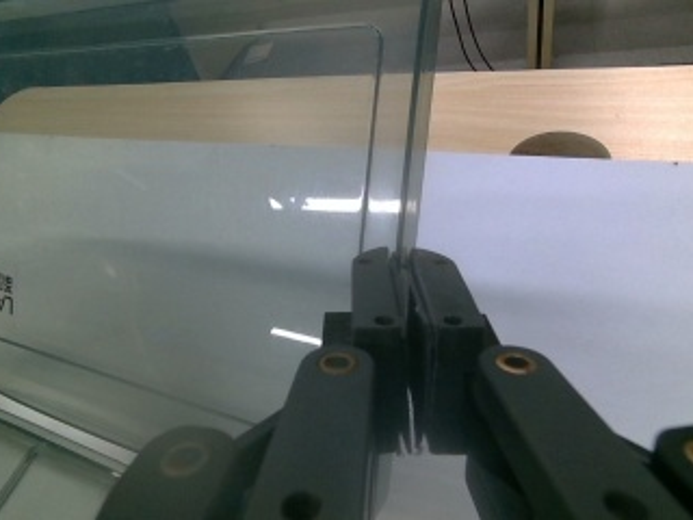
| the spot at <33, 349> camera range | 209 millimetres |
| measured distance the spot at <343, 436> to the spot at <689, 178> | 197 millimetres |
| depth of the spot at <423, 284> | 91 millimetres |
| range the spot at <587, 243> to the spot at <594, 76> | 147 millimetres |
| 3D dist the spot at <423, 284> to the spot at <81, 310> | 172 millimetres |
